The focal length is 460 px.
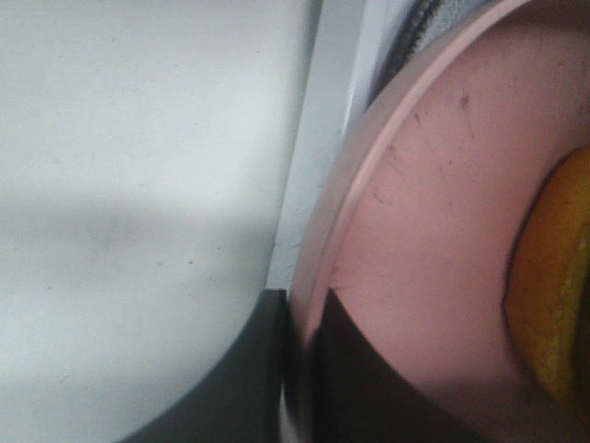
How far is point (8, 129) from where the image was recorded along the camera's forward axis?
0.471 feet

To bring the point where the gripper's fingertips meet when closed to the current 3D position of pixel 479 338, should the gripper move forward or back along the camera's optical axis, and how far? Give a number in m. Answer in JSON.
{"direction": "forward", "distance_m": 0.037}

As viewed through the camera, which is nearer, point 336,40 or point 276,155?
point 336,40

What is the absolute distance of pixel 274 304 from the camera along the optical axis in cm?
10.5

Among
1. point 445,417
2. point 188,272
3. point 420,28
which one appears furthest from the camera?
point 188,272

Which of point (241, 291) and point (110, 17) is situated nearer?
point (110, 17)

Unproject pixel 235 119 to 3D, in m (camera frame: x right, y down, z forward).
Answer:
(-0.023, -0.032, 0.178)

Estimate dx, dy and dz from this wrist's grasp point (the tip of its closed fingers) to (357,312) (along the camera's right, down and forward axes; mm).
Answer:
(18, 0, 14)

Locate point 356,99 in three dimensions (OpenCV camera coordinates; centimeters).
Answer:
(1.9, -3.3, 14.7)

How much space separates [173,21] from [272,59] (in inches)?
1.54

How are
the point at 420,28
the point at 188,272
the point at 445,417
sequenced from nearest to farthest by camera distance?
the point at 445,417 < the point at 420,28 < the point at 188,272

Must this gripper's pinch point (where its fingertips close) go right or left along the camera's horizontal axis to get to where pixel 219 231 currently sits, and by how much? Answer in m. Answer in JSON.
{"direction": "left", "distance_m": 0.030}

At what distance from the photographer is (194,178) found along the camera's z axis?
0.173m

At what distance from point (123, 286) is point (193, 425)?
115mm

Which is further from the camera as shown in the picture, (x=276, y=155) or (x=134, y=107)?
(x=276, y=155)

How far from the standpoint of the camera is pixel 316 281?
99 millimetres

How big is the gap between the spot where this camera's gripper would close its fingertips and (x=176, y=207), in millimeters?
74

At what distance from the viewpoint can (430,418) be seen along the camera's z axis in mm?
65

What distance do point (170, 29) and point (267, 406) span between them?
0.136 metres

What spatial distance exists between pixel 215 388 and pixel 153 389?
0.120m

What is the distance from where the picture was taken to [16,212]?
0.485ft

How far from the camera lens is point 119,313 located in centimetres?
16.8

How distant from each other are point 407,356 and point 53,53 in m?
0.147

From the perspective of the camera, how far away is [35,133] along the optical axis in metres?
0.147

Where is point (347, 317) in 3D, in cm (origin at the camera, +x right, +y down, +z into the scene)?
(1.1, 2.5, 10.0)

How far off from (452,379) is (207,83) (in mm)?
134

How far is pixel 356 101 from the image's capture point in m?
0.147
